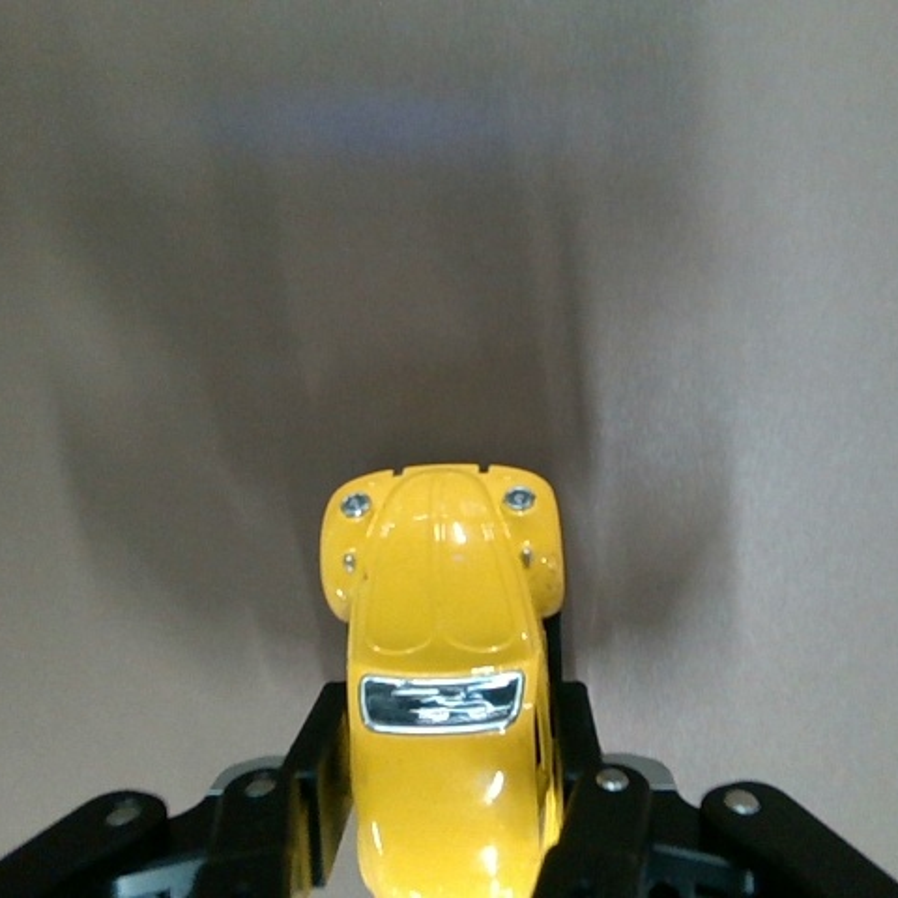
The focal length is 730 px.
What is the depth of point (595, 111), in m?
0.133
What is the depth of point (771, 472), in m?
0.148
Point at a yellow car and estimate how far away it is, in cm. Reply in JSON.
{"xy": [444, 580], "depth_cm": 12.8}
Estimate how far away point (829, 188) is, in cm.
13.4
